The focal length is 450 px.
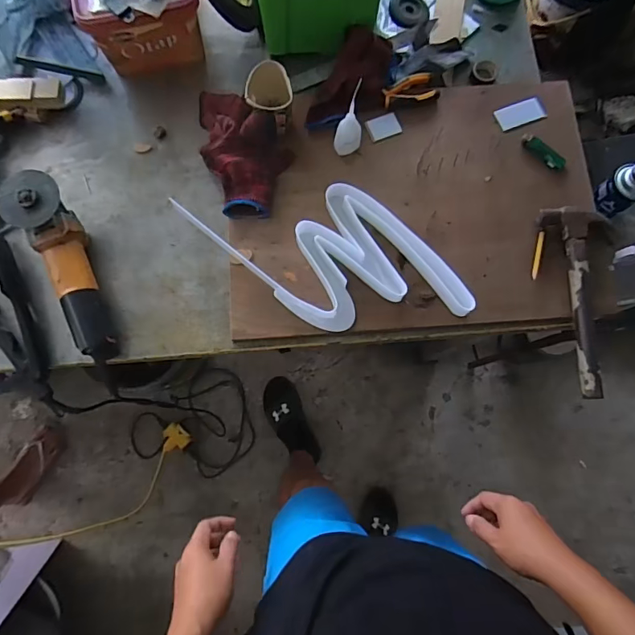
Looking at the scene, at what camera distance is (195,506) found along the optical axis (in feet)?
4.317

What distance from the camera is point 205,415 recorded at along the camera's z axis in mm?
1376

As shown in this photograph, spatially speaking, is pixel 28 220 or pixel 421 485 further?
pixel 421 485

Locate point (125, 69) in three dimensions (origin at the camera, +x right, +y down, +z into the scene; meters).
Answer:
(-0.329, -0.426, 0.771)

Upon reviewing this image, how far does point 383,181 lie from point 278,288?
25.2 cm

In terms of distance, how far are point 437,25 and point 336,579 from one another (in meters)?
0.901

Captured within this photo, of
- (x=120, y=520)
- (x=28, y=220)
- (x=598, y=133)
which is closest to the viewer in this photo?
(x=28, y=220)

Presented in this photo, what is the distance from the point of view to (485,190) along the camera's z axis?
725 mm

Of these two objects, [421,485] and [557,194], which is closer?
[557,194]

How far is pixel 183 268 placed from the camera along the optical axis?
0.720 meters

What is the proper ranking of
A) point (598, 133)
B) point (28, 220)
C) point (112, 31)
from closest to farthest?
point (28, 220) < point (112, 31) < point (598, 133)

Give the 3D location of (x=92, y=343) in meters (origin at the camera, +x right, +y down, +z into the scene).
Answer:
(-0.328, 0.038, 0.655)

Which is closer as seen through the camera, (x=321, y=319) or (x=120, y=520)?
(x=321, y=319)

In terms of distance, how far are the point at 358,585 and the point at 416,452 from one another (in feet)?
3.064

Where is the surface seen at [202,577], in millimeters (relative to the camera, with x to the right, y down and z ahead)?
(-131, 297, 513)

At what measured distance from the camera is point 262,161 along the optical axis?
2.377 feet

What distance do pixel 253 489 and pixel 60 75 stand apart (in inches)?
44.25

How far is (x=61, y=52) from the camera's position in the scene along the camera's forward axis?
793mm

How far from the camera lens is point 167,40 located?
744 millimetres

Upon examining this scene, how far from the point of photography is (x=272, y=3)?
0.701 m

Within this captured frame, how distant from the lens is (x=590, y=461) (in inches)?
53.93

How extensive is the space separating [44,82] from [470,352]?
1.237m

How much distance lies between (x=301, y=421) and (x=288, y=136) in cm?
86.0
